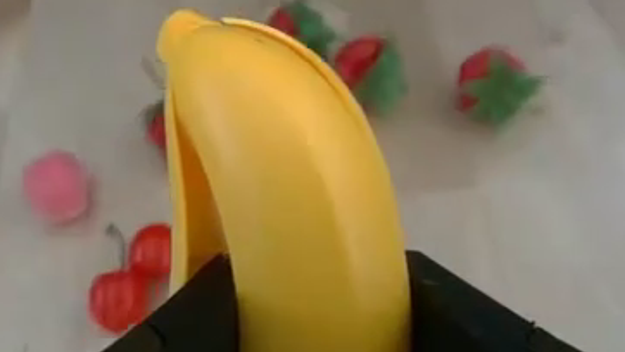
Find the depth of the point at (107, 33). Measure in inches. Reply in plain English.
The point at (107, 33) appears at a camera distance of 12.4 in.
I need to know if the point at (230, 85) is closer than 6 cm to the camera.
No
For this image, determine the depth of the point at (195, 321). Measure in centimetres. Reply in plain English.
Seen from the camera, the point at (195, 321) lies at a depth of 7.4 cm.
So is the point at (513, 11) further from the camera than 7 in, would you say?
Yes
